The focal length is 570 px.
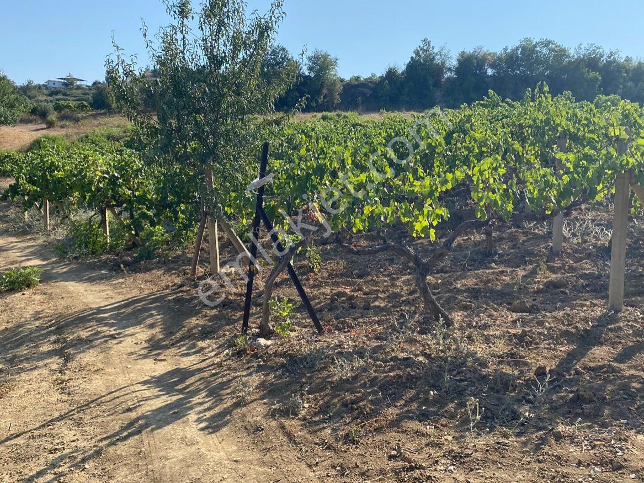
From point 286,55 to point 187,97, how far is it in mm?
1844

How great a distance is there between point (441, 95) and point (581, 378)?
37483mm

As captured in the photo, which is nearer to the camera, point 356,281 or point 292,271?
point 292,271

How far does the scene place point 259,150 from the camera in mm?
8041

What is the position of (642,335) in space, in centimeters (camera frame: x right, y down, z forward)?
(313, 91, 552)

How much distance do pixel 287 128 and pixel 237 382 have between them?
519 centimetres

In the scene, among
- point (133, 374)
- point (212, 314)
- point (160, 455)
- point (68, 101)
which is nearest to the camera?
point (160, 455)

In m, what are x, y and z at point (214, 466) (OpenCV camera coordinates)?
(-0.76, 1.59, 4.10)

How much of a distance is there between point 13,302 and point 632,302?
841cm

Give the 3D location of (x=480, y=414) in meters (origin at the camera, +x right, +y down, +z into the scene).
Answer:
(1.21, 1.32, 4.37)

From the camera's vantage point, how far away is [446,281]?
25.9 feet

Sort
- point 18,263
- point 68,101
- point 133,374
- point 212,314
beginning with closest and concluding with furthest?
1. point 133,374
2. point 212,314
3. point 18,263
4. point 68,101

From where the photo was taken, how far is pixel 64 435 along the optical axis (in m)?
4.69

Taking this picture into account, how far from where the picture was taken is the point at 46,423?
16.1 feet

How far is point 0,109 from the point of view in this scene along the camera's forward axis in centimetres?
3743

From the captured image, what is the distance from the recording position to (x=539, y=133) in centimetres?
931

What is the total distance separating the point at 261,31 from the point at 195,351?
4.28 meters

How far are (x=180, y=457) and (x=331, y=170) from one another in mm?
4595

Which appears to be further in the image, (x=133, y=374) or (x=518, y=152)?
(x=518, y=152)

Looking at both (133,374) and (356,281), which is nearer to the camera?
(133,374)

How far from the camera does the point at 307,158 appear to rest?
7959mm

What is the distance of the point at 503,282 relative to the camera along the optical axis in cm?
759

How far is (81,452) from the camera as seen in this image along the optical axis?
4.39m
